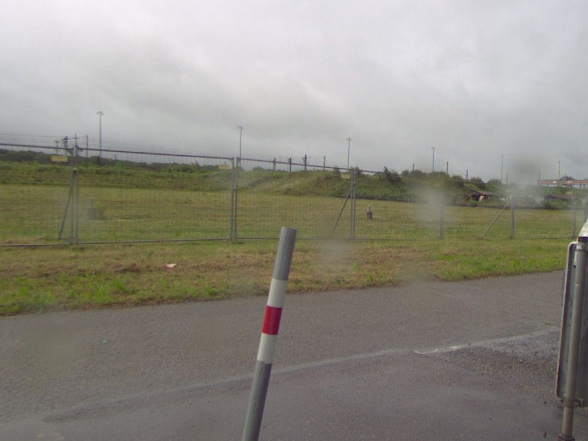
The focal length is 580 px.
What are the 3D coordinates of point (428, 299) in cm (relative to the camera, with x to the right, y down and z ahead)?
(188, 105, 790)

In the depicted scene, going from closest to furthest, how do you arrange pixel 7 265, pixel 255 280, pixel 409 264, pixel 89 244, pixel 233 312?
pixel 233 312, pixel 255 280, pixel 7 265, pixel 409 264, pixel 89 244

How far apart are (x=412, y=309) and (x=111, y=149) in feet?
25.0

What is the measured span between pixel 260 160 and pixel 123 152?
319 centimetres

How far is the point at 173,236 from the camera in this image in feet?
47.1

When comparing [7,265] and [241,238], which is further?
[241,238]

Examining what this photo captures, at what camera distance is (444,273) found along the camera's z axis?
32.6ft

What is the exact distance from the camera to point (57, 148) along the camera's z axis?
1165 centimetres

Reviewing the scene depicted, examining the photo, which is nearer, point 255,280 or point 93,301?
point 93,301

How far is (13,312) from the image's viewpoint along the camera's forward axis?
20.6ft

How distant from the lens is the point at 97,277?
8168 millimetres

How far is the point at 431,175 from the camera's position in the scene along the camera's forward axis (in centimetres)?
1718

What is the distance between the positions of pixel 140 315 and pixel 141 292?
1076 millimetres

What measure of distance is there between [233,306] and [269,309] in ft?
1.35

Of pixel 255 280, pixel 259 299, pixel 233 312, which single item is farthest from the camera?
pixel 255 280

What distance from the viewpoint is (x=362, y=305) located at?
7.31 meters

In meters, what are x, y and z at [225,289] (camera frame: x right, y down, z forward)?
(-0.88, 0.86, 7.62)

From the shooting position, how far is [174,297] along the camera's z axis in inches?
282

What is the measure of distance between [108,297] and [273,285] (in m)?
2.15

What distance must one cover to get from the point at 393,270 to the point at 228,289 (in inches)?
137

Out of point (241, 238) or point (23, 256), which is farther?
point (241, 238)

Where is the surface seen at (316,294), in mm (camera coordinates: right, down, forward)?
(306, 964, 7810)

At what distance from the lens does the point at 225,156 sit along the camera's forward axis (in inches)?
535
